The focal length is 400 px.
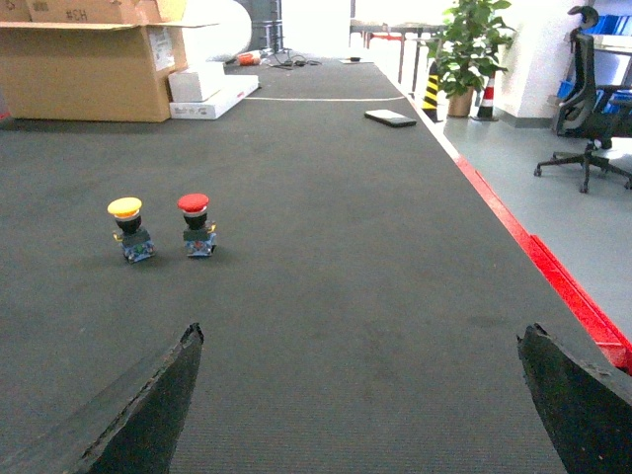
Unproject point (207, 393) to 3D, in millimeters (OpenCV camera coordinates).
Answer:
(-99, 128, 344)

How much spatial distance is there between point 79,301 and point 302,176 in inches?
18.31

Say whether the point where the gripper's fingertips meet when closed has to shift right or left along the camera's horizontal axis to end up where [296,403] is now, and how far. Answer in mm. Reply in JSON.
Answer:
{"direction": "left", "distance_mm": 30}

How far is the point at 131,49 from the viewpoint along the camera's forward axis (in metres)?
1.030

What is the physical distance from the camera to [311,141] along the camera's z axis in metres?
0.991

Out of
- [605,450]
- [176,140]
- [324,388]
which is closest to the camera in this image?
[605,450]

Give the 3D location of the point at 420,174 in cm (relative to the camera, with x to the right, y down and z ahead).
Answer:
(19.9, -14.6, 80.5)

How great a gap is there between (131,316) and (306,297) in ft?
0.625

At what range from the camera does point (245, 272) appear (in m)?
0.498

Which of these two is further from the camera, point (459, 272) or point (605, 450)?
point (459, 272)

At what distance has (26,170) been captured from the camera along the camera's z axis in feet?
2.658

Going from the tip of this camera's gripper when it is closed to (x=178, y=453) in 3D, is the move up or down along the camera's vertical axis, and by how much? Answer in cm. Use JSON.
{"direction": "down", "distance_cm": 13.5}

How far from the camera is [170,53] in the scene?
1.144 m

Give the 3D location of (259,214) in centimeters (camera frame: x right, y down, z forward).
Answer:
(-10.1, -5.0, 63.9)

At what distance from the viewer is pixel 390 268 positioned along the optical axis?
1.683 feet

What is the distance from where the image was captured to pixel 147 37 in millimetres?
1026

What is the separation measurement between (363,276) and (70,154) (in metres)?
0.780

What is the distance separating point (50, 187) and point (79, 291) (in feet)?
1.281

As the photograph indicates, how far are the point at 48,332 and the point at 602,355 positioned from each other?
0.556 m

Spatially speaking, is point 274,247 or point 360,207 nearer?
point 274,247

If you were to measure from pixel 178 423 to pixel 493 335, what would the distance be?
38.5cm

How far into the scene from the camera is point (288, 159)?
87.5cm

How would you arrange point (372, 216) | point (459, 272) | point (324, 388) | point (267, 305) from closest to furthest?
point (324, 388)
point (267, 305)
point (459, 272)
point (372, 216)

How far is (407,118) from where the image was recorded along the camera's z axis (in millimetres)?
1120

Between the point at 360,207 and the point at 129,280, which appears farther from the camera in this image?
the point at 360,207

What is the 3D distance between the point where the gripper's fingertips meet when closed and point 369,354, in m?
0.297

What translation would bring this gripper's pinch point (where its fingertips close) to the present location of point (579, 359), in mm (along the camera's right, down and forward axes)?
(48, 2, -15)
